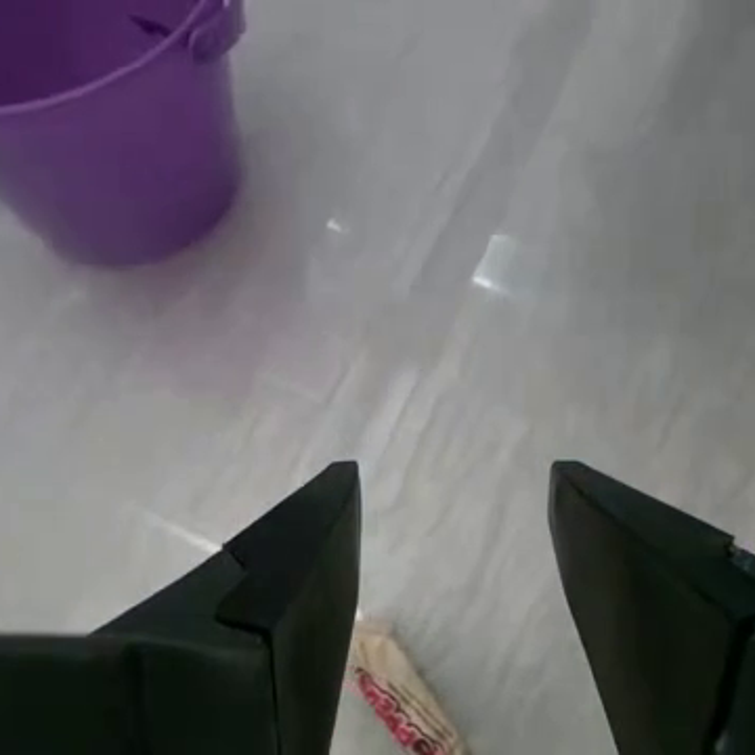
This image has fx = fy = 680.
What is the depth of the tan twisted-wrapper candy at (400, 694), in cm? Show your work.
Physical size ≈ 2.1 cm
Edges: (375, 713), (423, 678)
Apparent size = √((423 - 375)² + (713 - 678)²) = 59 px
Depth = focal length × physical size / apparent size = 680 × 2.1 / 59 = 24.2 cm
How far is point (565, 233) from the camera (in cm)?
32.8
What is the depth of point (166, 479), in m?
0.285
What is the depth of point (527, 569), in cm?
27.1
